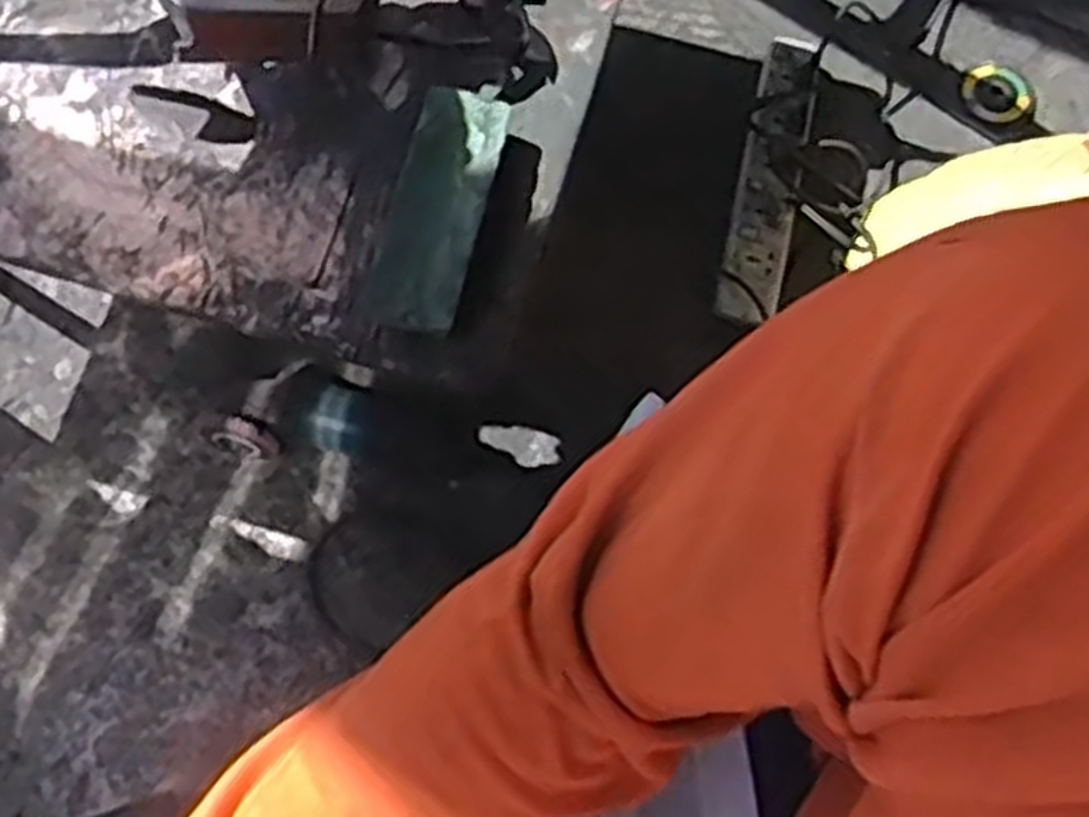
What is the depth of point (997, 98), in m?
1.282
